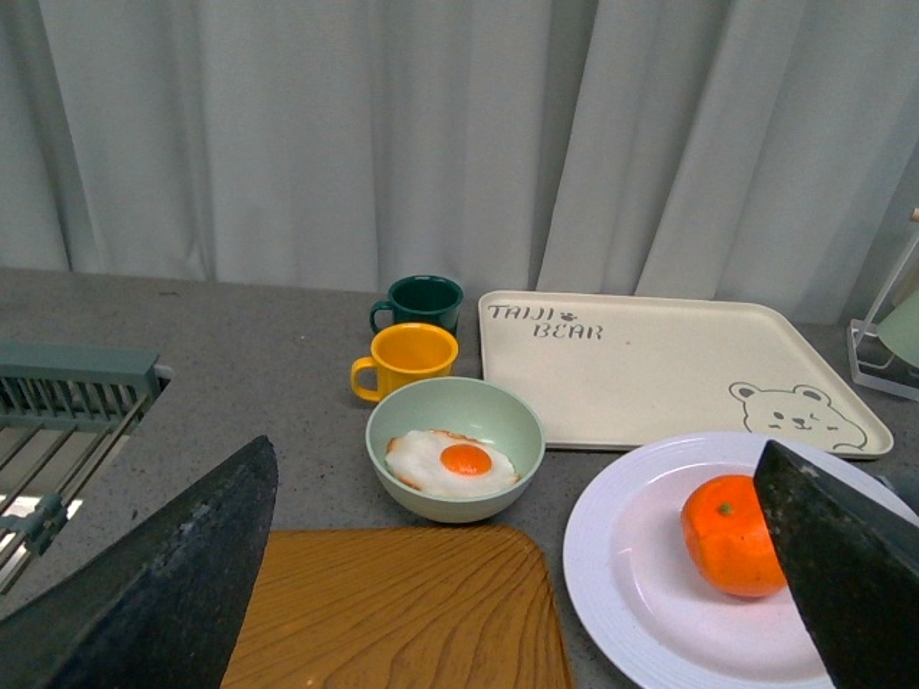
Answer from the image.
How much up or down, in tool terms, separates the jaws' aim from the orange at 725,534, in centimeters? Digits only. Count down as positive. 21.5
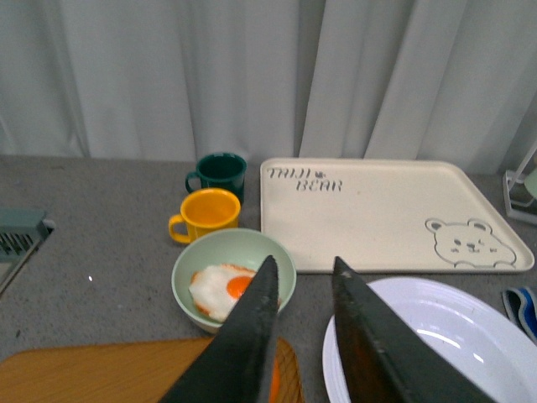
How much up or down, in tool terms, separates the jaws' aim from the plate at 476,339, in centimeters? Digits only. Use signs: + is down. 23.4
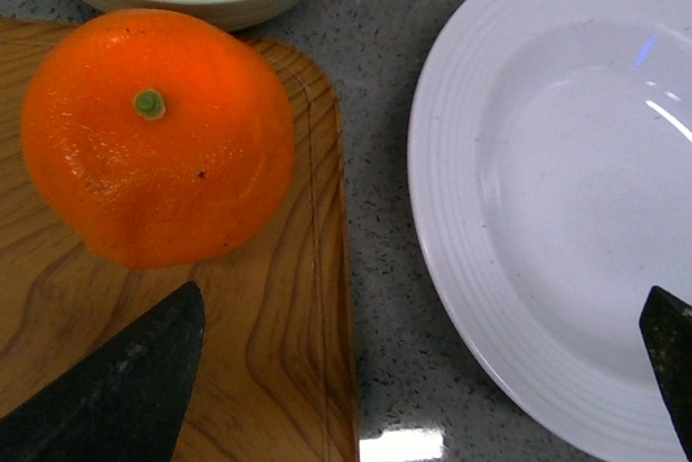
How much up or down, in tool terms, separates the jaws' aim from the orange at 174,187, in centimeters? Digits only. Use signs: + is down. -0.6
